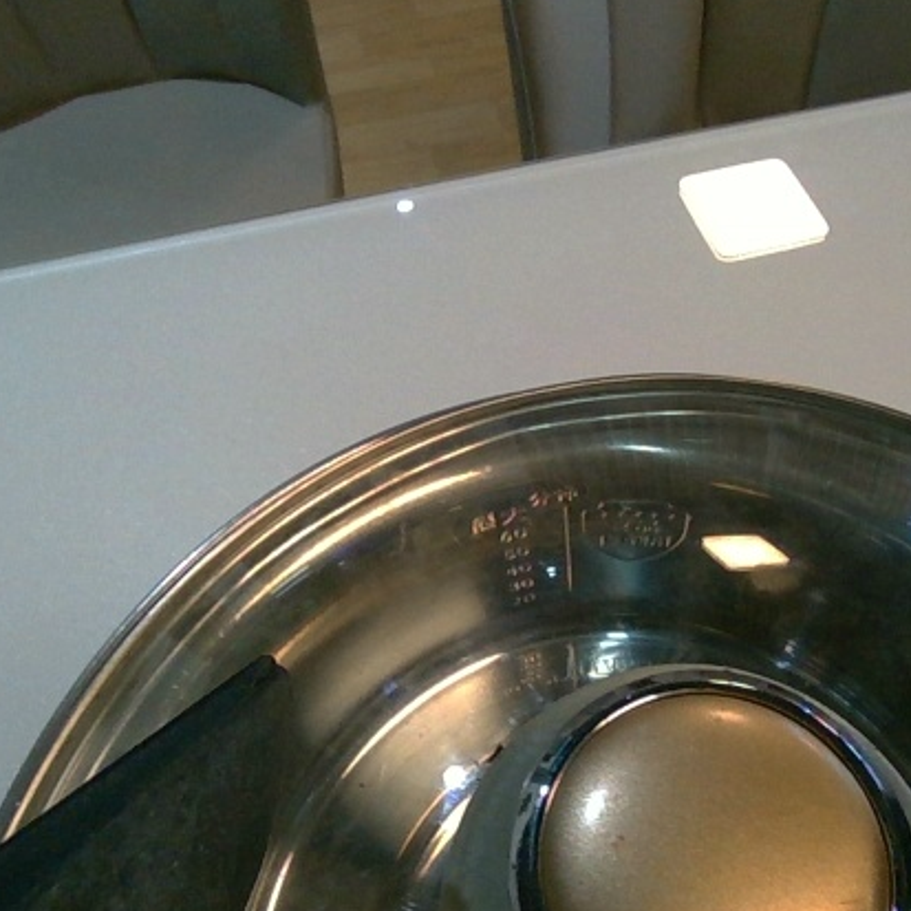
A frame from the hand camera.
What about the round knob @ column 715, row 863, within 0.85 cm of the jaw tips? Nope
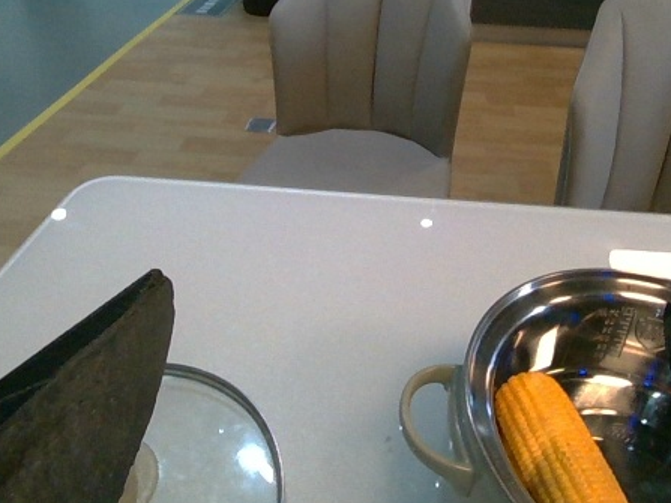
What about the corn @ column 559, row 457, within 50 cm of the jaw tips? Yep
